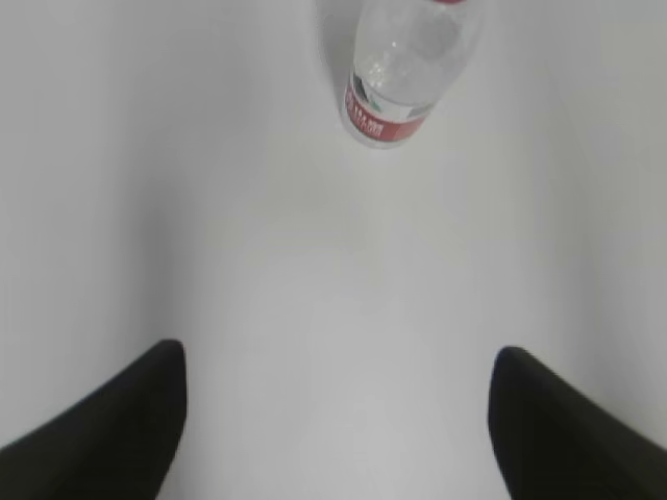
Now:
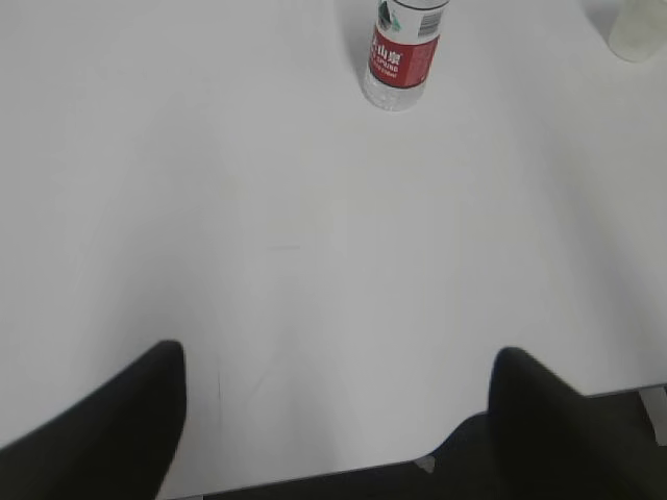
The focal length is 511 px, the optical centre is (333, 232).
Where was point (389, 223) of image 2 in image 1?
[363, 323]
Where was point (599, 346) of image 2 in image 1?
hidden
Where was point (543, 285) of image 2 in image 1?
hidden
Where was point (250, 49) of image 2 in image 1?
[191, 51]
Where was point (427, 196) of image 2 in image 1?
[410, 284]
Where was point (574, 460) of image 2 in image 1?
on the gripper
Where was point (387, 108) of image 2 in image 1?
[370, 150]
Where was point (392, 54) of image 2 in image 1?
[372, 122]
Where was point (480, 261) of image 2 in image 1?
[462, 371]
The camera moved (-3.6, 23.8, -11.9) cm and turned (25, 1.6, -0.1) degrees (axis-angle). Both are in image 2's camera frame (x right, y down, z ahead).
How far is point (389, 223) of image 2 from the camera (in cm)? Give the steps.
Same point in image 1: (363, 323)
Lens distortion: small
With the camera's turn undone = (363, 323) rotated by (-25, -1.6, 0.1) degrees = (353, 591)
Parallax in y = 591 - 223 = 368 px
Pixels from centre = 591 - 232 = 359 px
Depth = (focal length × move down - pixels from centre × move ahead) / parallax = (511 × 23.8 - 359 × (-11.9)) / 368 = (12161.8 - (-4272.1)) / 368 = 16433.9 / 368 = 44.7 cm
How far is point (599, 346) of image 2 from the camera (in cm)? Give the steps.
Same point in image 1: hidden, so can't triangulate
Depth by eye ≈ 40.1 cm
